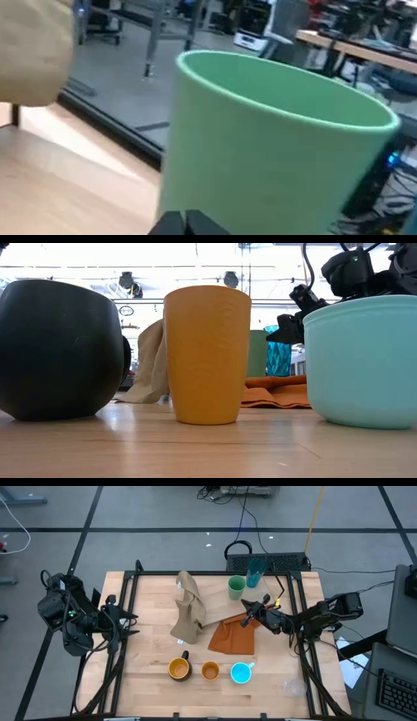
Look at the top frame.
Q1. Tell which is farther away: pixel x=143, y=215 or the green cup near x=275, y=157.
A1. Pixel x=143, y=215.

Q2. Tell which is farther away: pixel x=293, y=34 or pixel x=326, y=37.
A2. Pixel x=293, y=34.

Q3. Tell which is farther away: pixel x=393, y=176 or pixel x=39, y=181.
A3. Pixel x=393, y=176.

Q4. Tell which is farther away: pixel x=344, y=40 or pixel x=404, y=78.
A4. Pixel x=404, y=78.

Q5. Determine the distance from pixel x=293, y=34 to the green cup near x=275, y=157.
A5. 3.58 m.

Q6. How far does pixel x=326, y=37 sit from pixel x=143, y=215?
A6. 2.40 m.

